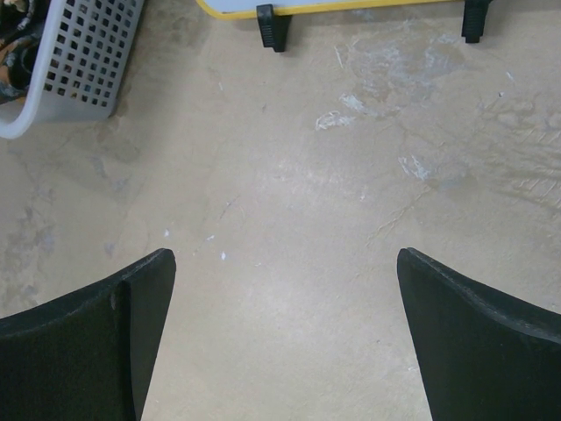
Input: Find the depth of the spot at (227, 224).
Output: 34.7 centimetres
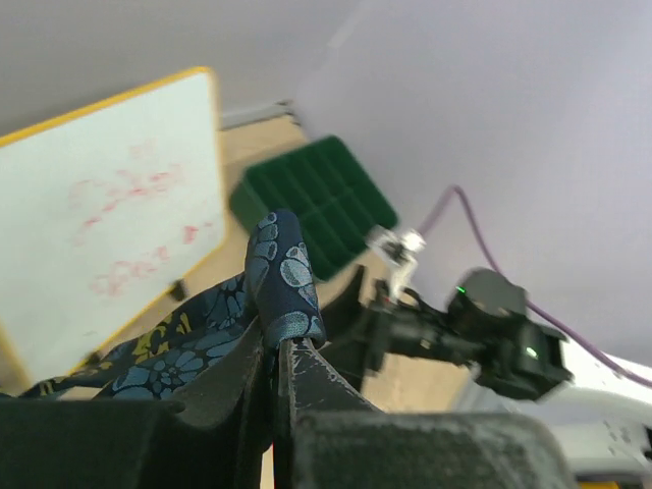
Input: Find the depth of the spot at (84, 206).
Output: 43.7 centimetres
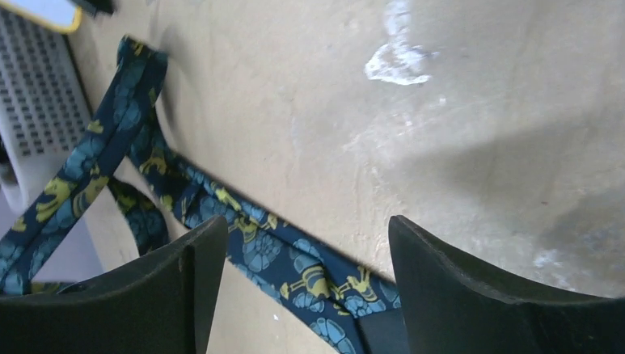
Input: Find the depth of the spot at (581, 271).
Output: 13.3 centimetres
